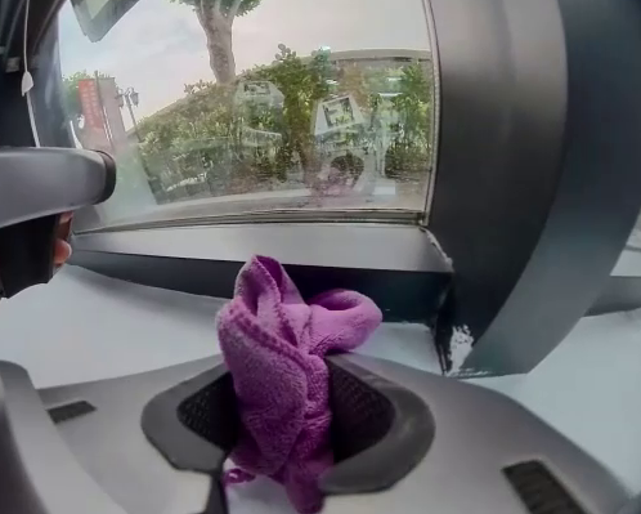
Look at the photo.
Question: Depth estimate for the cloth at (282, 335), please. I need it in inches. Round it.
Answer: approximately 3 inches

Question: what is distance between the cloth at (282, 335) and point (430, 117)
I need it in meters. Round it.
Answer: approximately 0.19 meters

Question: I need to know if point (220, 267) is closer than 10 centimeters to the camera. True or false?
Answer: false

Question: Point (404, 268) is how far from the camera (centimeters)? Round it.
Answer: approximately 12 centimeters

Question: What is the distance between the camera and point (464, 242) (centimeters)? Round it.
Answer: approximately 11 centimeters

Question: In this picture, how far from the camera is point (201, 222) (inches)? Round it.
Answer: approximately 8 inches

